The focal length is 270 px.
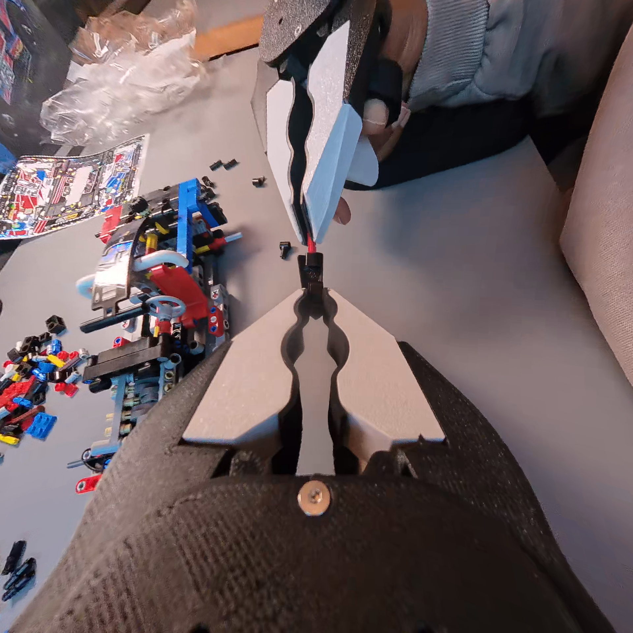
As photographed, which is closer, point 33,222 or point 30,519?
point 30,519

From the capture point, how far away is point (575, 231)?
15.9cm

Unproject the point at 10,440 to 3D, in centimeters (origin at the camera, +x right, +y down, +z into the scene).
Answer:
(-23.6, 9.5, 20.5)

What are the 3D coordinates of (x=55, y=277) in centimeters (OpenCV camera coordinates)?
(-28.8, -4.3, 29.2)

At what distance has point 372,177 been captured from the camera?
16.9 cm

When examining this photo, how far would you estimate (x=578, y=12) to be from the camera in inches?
6.67

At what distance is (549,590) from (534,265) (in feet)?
0.637

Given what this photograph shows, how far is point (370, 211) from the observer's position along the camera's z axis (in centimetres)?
23.5

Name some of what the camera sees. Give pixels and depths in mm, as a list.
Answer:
- sticker sheet (68, 185): 378 mm
- red axle (311, 245): 149 mm
- half-built car model (161, 284): 186 mm

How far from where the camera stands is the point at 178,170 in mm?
336

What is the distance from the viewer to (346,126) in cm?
12.9

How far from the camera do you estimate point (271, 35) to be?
161mm

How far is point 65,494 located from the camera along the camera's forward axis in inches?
7.09

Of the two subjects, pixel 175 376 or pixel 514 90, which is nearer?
pixel 175 376

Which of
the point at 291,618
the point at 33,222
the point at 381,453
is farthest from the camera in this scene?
the point at 33,222

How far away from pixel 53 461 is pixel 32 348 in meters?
0.113

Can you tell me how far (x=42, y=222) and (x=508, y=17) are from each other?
51.7 centimetres

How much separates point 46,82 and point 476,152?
0.650m
